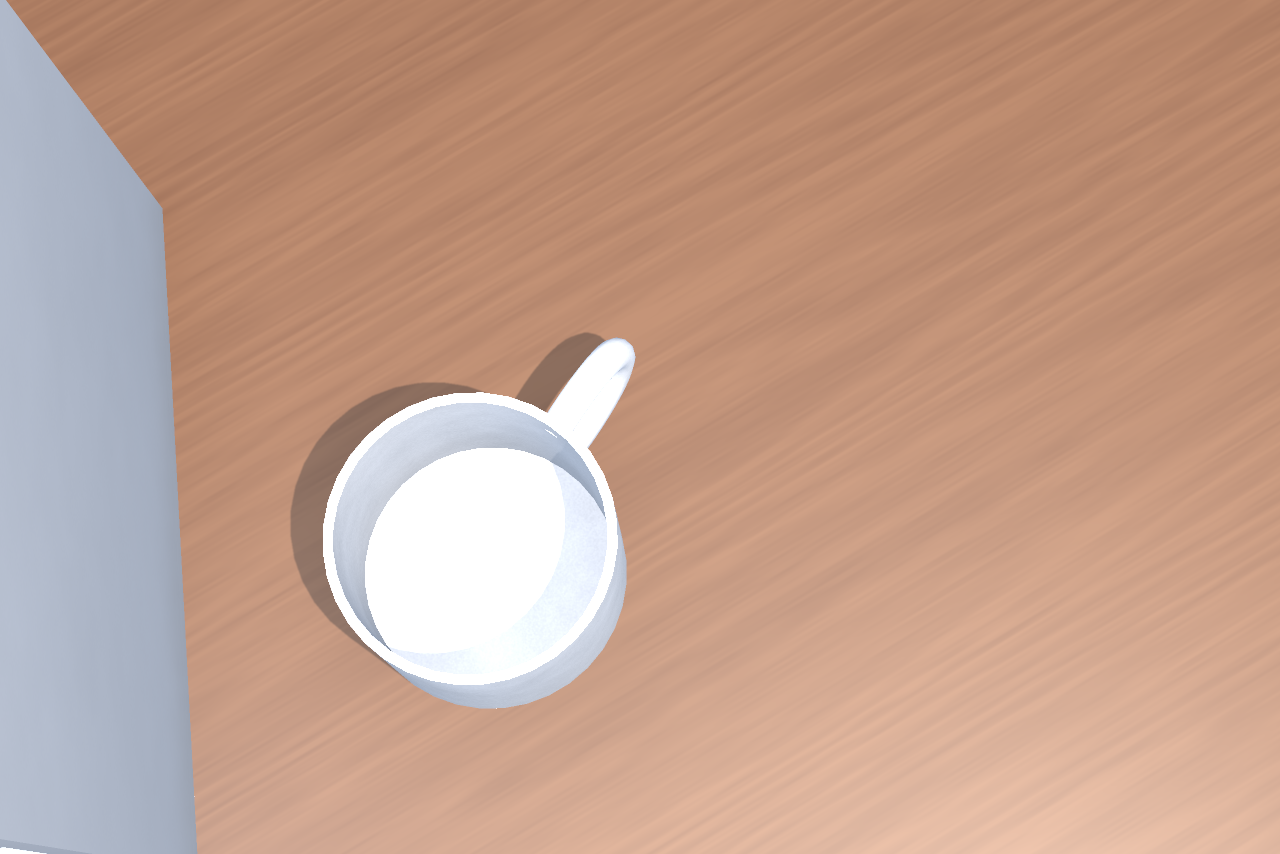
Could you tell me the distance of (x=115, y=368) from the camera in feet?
2.704

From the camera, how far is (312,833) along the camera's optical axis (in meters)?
0.886

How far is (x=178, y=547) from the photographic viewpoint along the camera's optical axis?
0.901 metres

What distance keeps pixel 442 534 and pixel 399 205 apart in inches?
4.42

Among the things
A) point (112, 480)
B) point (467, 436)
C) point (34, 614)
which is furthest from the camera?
point (467, 436)

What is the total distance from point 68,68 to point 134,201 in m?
0.083

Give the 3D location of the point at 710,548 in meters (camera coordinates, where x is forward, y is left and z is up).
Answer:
(0.900, -0.023, -0.039)

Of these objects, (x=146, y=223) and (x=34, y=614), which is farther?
(x=146, y=223)

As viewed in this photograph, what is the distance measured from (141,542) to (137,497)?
0.014 metres

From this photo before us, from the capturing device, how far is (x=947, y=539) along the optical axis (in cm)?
89.8

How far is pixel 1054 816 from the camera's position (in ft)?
2.888

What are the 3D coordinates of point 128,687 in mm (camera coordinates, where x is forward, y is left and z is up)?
(802, 147, -75)

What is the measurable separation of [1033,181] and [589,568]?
195 mm

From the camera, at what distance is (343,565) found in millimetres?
843

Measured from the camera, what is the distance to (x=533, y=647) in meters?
0.891

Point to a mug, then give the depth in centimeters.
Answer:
(484,539), 89.8 centimeters

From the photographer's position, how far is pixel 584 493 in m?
0.900
